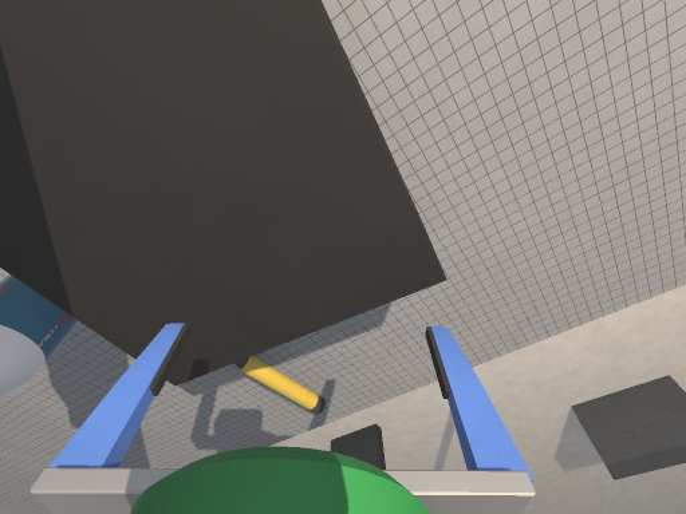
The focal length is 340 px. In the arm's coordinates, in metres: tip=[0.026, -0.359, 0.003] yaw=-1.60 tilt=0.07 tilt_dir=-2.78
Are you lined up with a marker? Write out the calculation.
Marker: at (282, 383)
Where the gripper would land: (313, 258)
Error right in the picture: about -0.039 m
Error up in the picture: about -0.194 m
Picture right, in the arm's axes = (cos(yaw), sin(yaw)) = (cos(-1.60), sin(-1.60)) = (-0.029, -1.000)
Picture up, in the arm's axes = (-sin(yaw), cos(yaw)) = (1.000, -0.029)
Move = error right * picture right + error up * picture up = -0.039 * (-0.029, -1.000) + (-0.194) * (1.000, -0.029) = (-0.193, 0.045) m
Goal = tip + move = (0.026, -0.359) + (-0.193, 0.045) = (-0.167, -0.314) m
Length of the move = sqrt((-0.193)^2 + 0.045^2) = 0.198 m
Lined up (within 0.02 m)? 0.198 >= 0.02, so no
